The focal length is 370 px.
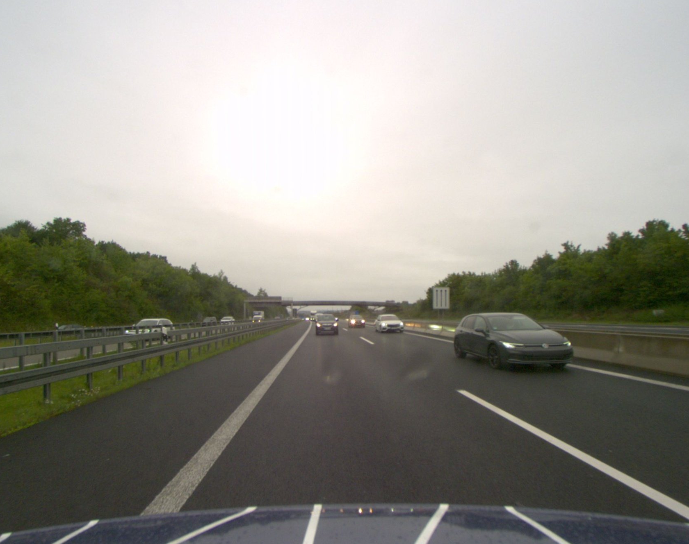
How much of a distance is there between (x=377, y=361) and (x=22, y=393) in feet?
31.3

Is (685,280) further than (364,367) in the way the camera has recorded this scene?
Yes

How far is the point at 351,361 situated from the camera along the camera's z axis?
1297 cm

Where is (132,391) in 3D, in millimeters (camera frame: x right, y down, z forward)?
(-5107, 2873, 8318)

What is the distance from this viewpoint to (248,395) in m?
7.62

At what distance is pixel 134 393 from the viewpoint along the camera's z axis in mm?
8022

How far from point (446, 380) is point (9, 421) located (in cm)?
892

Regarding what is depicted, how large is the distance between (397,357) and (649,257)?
40318mm

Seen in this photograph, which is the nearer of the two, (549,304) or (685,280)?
(685,280)

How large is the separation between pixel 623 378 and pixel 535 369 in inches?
69.8

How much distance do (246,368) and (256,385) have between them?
119 inches

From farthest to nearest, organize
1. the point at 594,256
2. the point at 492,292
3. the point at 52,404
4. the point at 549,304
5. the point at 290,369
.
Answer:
1. the point at 492,292
2. the point at 594,256
3. the point at 549,304
4. the point at 290,369
5. the point at 52,404

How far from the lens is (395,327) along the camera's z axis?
29686mm

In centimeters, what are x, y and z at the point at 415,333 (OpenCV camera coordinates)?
(528, 479, 2865)

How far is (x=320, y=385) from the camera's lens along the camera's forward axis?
28.2 feet

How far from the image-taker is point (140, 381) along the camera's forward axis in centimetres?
873

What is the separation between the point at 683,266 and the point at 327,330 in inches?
1513

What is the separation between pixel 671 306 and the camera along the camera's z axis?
38.8m

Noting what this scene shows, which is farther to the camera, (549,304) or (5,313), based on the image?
(549,304)

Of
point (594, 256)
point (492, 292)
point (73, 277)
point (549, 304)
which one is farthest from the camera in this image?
point (492, 292)

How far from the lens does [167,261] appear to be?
2943 inches

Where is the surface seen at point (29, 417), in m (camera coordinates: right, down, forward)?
(-5.18, 2.37, 5.51)

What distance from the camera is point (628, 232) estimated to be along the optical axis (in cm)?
4887
